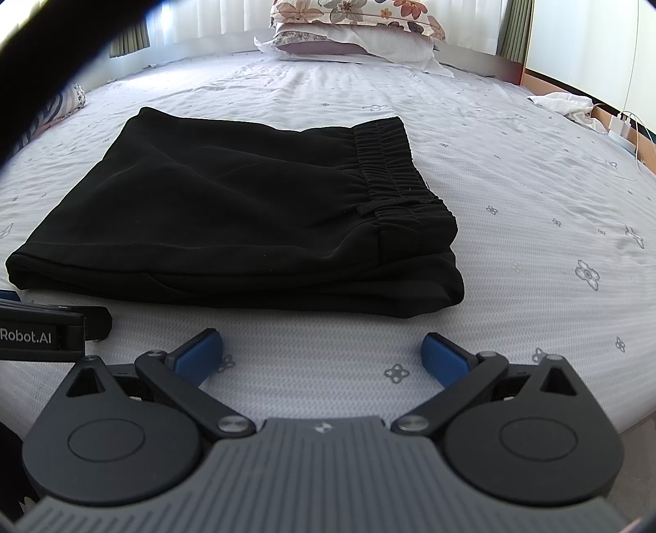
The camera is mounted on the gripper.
As the crow flies, the waistband @ (390,172) to the spot at (346,84) is 22 inches.
The waistband @ (390,172) is at a depth of 9 inches.
The spot at (245,177) and the spot at (255,85) differ in depth, and the closer of them is the spot at (245,177).
Relative to the camera, the spot at (346,84) sits at a depth of 25 inches.
The camera's distance to the spot at (397,205) comes out to 7 inches.
The spot at (305,380) appears at a camera distance of 5 inches.
The range from the camera to the spot at (279,192) is 8 inches.
The depth of the spot at (425,111) is 19 inches.
